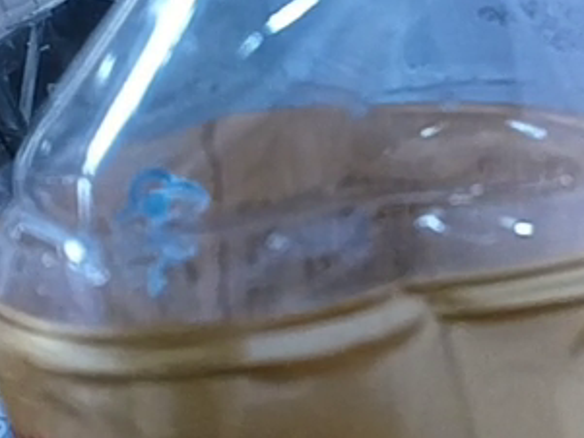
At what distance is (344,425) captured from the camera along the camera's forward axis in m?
0.053

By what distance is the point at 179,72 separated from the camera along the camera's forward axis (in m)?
0.058

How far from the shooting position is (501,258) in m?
0.052

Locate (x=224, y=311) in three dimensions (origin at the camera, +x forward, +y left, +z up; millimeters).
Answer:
(52, 5, -7)

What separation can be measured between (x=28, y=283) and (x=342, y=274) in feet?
0.091

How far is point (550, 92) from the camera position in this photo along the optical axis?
0.180 ft

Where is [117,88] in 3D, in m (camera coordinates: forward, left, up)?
(0.060, 0.017, 0.012)

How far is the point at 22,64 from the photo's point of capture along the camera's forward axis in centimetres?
333.3

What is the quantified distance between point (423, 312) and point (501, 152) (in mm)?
15

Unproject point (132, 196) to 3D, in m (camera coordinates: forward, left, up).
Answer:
(0.056, 0.014, 0.002)

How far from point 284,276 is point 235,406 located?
0.037 ft

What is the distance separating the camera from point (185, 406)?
52mm

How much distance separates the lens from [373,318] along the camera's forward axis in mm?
52

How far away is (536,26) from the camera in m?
0.056

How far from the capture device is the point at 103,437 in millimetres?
54

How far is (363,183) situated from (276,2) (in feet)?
0.060

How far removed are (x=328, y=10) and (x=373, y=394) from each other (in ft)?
0.109
